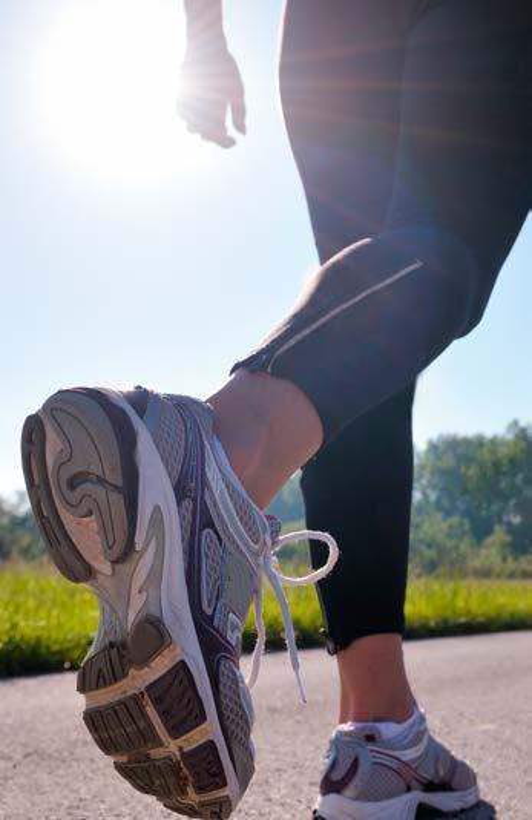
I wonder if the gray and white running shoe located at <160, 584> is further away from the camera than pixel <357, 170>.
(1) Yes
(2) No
2

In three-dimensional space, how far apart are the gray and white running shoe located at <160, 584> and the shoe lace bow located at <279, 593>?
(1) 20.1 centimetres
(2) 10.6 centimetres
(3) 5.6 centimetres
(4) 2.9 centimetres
2

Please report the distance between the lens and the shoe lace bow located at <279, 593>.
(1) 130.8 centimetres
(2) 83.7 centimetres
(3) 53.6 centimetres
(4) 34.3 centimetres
2

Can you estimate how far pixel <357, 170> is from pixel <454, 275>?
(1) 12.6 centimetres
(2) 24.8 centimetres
2

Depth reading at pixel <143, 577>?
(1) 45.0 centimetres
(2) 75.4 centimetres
2

